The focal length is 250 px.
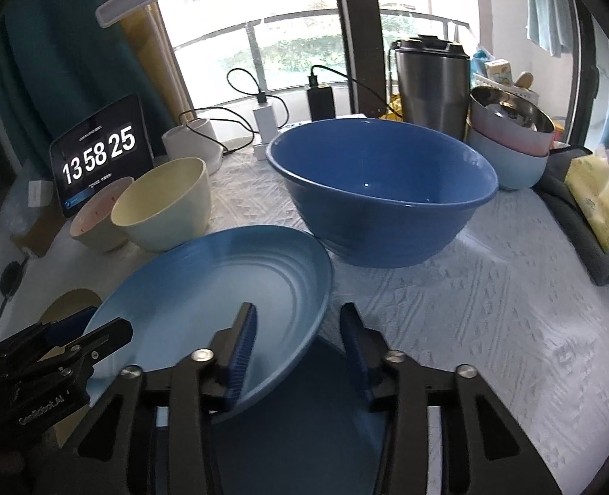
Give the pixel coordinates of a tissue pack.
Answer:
[599,198]

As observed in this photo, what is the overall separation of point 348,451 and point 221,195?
0.304 meters

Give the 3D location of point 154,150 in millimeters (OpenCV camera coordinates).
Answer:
(-302, -194, 406)

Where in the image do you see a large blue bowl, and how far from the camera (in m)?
[382, 190], 0.231 m

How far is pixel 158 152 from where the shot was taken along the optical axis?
0.413m

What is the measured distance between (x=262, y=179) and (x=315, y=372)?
25.1 cm

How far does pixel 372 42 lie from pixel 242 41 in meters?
1.560

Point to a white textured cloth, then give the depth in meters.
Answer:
(482, 303), 0.153 meters

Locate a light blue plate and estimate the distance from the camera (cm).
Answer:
(204,291), 18.8 cm

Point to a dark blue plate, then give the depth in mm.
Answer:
(301, 416), 125 mm

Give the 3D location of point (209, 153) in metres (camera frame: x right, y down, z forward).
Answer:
(-0.156, -0.155, 0.365)

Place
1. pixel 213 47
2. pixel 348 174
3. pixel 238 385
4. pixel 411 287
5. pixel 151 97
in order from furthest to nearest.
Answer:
pixel 213 47 > pixel 151 97 > pixel 348 174 > pixel 411 287 > pixel 238 385

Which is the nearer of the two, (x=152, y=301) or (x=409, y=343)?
(x=409, y=343)

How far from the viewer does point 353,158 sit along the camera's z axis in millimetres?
225

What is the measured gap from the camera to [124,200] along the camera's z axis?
0.231 m

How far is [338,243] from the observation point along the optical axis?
152mm

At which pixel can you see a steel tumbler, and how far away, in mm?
[432, 85], 187 mm

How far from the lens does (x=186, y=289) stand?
19.1 centimetres

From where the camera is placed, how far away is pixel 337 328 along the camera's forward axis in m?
0.166

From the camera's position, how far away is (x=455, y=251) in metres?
0.191

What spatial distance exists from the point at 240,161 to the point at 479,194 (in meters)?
0.331

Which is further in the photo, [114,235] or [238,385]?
[114,235]

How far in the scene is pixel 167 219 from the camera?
0.195 m
